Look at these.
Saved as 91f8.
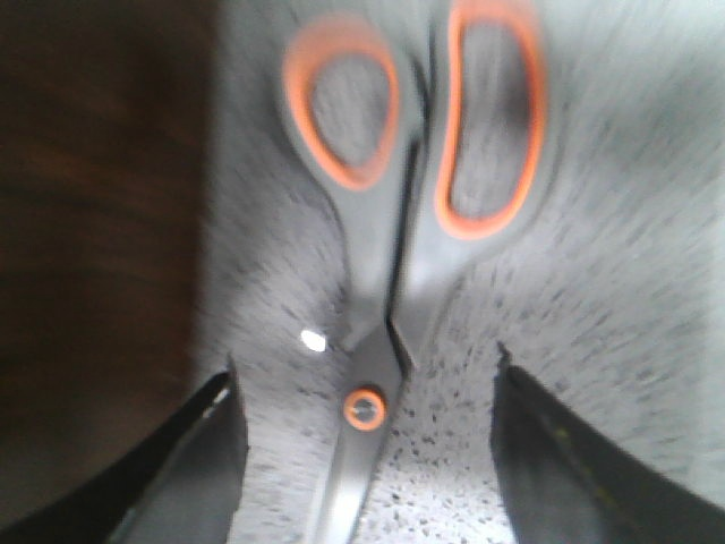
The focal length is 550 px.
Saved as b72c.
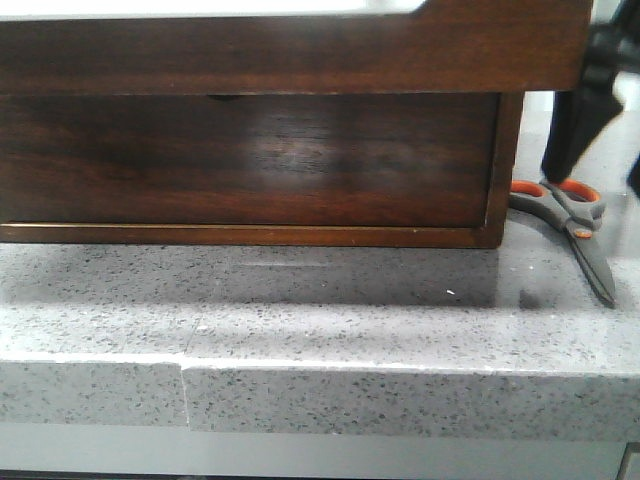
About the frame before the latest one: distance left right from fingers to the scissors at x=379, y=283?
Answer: right by 0.3 centimetres
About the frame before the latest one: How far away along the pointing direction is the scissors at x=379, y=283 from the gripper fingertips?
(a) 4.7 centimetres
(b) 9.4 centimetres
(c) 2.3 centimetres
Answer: a
